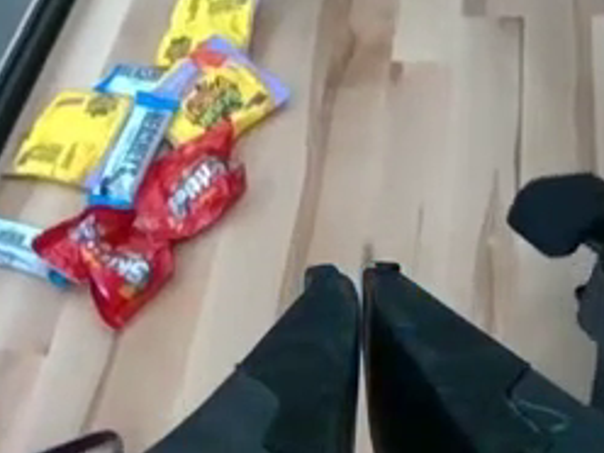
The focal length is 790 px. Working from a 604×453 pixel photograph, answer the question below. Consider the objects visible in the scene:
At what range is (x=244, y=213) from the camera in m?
0.494

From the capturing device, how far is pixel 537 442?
0.206ft

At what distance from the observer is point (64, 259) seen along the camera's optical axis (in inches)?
18.47

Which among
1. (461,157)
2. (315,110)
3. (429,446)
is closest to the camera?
(429,446)

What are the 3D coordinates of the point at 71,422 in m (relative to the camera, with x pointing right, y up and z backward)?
(-0.127, -0.107, -0.441)

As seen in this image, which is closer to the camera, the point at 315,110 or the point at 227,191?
the point at 227,191

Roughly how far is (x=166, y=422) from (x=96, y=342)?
69 mm

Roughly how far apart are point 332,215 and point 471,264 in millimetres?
88

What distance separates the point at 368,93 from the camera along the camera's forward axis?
1.727ft

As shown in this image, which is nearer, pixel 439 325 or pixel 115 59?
pixel 439 325

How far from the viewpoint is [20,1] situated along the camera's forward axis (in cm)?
202.7

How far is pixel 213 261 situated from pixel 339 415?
416mm

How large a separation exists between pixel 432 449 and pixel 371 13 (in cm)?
52.4

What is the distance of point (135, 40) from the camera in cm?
60.0

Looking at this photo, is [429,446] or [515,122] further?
[515,122]

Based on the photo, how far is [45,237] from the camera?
470 mm

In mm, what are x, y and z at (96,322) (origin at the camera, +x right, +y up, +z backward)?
(-122, -56, -471)

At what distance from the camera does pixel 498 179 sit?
47.2 centimetres

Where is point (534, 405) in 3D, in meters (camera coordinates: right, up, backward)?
(0.020, -0.015, -0.069)

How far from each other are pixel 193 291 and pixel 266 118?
0.133 m

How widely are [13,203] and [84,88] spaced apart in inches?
4.16

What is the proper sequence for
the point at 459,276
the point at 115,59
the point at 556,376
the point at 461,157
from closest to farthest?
the point at 556,376
the point at 459,276
the point at 461,157
the point at 115,59

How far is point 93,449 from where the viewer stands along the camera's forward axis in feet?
1.408
